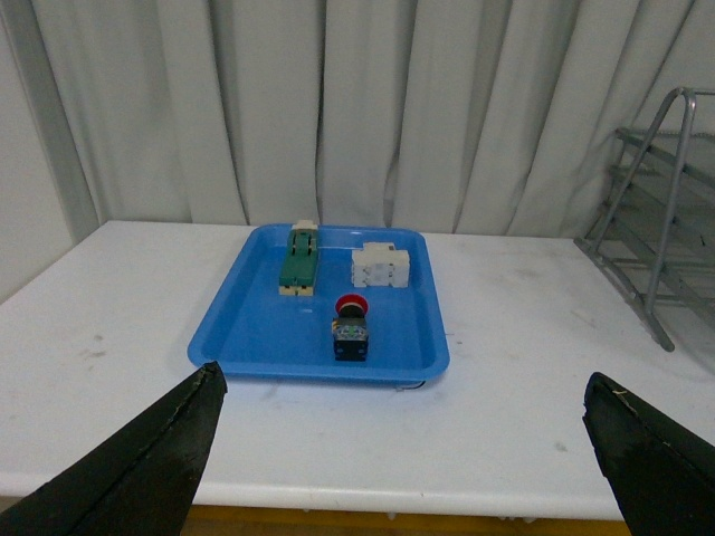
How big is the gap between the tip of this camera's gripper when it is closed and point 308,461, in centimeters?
31.4

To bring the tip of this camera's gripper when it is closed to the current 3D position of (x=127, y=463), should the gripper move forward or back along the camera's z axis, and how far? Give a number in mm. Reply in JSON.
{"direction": "back", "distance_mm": 34}

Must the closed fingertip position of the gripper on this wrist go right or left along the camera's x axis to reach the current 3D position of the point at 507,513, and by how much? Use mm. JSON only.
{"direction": "right", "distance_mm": 112}

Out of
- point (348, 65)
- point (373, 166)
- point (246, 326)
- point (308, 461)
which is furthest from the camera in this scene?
point (373, 166)

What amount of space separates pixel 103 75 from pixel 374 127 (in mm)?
390

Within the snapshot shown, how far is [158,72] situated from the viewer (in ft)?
2.035

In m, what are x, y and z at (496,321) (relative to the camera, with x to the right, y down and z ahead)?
(0.175, 0.058, 0.558)

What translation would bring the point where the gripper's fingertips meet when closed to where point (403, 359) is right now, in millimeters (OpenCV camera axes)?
(42, 70, 384)

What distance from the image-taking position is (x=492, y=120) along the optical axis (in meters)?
0.632

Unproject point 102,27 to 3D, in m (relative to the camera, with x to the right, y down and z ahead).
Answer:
(-0.340, -0.330, 0.589)

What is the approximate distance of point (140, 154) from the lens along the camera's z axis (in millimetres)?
690

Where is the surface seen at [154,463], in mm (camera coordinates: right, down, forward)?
(-33, 31, 73)

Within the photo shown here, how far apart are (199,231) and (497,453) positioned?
567mm

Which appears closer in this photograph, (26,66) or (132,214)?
(26,66)

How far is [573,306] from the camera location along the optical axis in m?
0.588

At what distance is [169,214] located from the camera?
0.750 metres

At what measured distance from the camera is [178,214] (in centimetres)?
75.0

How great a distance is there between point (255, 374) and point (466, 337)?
0.820 feet

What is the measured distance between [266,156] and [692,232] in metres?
0.567

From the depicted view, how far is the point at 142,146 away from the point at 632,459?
0.748 meters

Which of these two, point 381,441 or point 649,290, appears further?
point 649,290

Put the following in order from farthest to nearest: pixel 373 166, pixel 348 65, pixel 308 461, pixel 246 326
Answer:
pixel 373 166
pixel 348 65
pixel 246 326
pixel 308 461

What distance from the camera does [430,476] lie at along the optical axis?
14.55 inches

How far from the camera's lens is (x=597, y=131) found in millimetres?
641

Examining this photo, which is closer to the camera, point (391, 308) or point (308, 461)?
point (308, 461)

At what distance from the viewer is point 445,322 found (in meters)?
0.555

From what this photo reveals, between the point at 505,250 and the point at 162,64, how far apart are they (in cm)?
57.7
